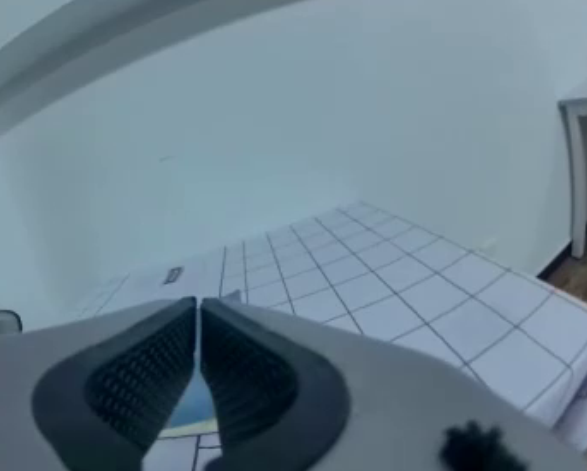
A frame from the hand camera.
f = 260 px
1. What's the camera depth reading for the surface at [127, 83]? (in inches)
19.2
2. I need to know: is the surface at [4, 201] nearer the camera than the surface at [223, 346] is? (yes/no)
no
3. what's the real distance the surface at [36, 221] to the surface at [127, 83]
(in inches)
20.9
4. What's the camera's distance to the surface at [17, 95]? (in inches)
15.5
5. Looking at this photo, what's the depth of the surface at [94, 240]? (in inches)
23.8
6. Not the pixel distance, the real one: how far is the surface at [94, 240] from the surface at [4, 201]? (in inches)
13.7
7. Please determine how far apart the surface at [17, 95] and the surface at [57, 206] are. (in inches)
15.2
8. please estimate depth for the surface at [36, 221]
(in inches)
21.3
